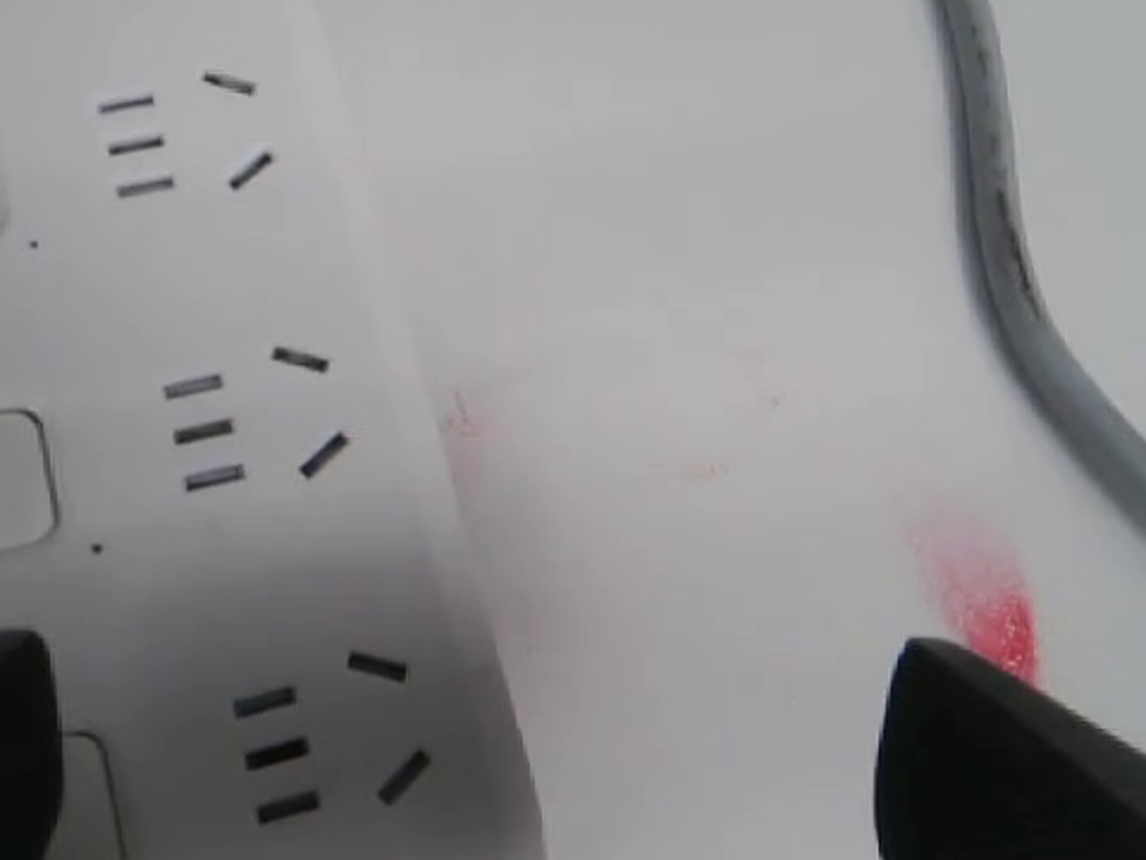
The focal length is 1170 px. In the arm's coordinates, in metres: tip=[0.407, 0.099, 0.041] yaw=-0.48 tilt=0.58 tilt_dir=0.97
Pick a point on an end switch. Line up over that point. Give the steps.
End switch: pixel (94, 822)
Spot straight below the gripper: (449, 769)
Error right in the image ≈ -0.040 m
Error up in the image ≈ -0.006 m
Image right, in the arm's axes = (cos(yaw), sin(yaw)) = (cos(-0.48), sin(-0.48)) = (0.887, -0.462)
Image up, in the arm's axes = (-sin(yaw), cos(yaw)) = (0.462, 0.887)
Move = error right × image right + error up × image up = -0.040 × (0.887, -0.462) + (-0.006) × (0.462, 0.887) = (-0.038, 0.013) m
Target = tip + move = (0.407, 0.099) + (-0.038, 0.013) = (0.369, 0.112) m
Length of the move = √((-0.038)² + 0.013²) = 0.040 m
Lined up to begin with (within 0.02 m)? 0.040 ≥ 0.02, so no
